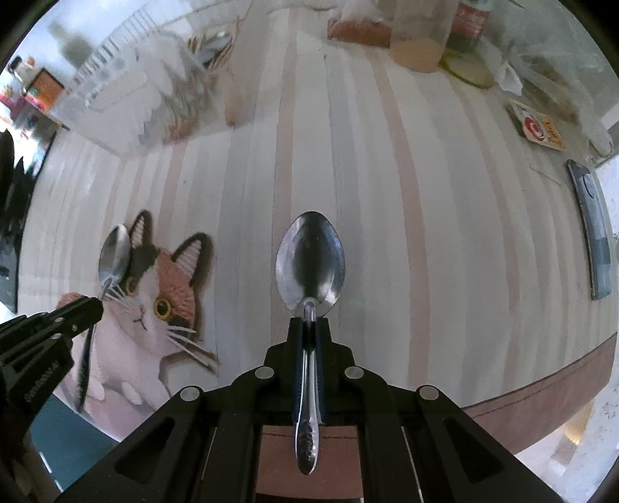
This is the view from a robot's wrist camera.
depth at pixel (x=274, y=87): 7 inches
camera-to-pixel (x=371, y=223) distance: 5 inches
depth reading for pixel (x=421, y=71): 7 inches
